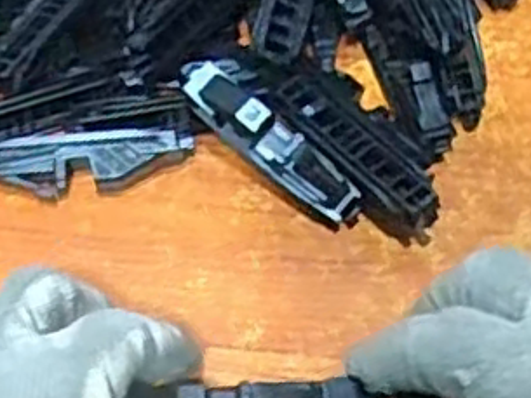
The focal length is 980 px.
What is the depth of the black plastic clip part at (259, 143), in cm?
36.5
